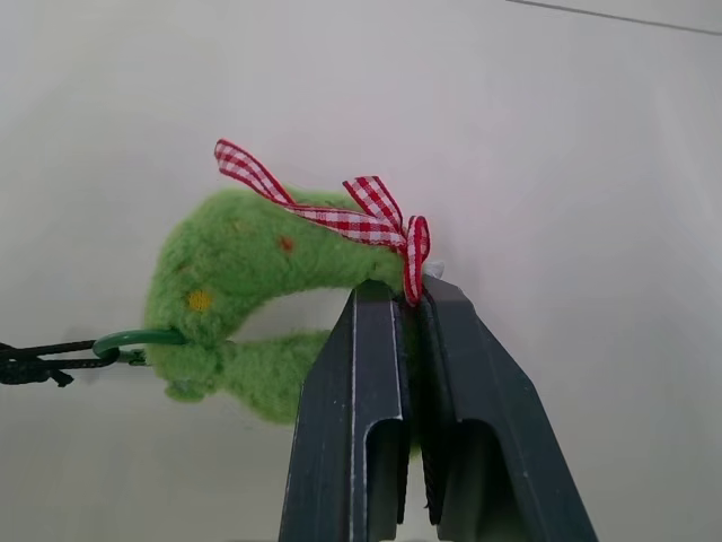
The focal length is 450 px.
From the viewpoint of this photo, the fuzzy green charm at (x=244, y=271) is 4.0 inches away.
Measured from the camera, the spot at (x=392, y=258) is 3.8 inches away.
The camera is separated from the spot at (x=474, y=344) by 2.7 inches.
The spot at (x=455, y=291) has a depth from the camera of 3.3 inches.
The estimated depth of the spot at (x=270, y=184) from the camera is 4.2 inches.
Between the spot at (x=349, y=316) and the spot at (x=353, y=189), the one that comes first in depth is the spot at (x=349, y=316).
